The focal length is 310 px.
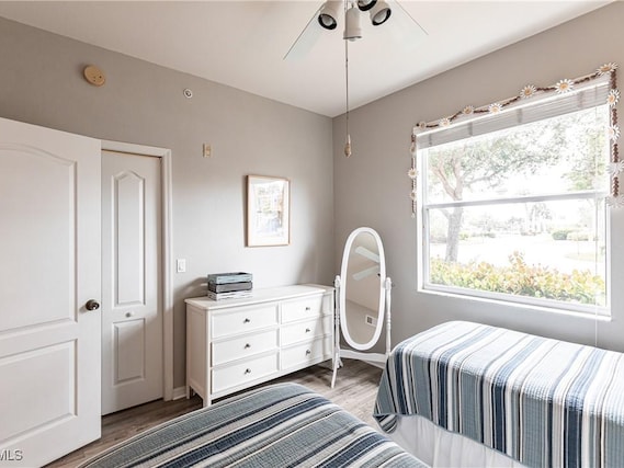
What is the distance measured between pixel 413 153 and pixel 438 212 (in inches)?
22.3

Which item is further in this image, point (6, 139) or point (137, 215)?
point (137, 215)

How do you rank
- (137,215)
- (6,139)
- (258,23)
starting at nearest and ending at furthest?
(6,139) < (258,23) < (137,215)

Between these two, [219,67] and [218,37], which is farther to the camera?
[219,67]

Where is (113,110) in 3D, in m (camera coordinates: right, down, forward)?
(-1.48, -0.92, 2.22)

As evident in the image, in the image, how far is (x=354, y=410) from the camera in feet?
7.84

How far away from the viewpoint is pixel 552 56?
6.90 feet

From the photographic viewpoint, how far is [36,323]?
5.65 ft

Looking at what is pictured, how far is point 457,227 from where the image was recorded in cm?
267

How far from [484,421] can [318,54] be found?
99.1 inches

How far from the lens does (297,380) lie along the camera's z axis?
287 cm

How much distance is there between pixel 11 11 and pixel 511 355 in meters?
3.51

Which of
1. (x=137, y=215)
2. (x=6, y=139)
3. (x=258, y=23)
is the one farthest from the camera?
(x=137, y=215)

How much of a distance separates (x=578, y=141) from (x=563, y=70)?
47 cm

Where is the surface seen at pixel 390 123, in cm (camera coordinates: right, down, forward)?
(76, -107, 302)

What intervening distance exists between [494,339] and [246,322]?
5.68ft

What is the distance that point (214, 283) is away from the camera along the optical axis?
251 cm

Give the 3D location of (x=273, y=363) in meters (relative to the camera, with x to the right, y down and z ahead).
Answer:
(-0.34, 1.11, 2.63)

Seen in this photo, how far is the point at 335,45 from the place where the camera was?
7.24 feet

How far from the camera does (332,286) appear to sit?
3.40 m

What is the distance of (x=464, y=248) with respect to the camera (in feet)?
8.65

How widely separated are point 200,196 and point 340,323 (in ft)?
5.73
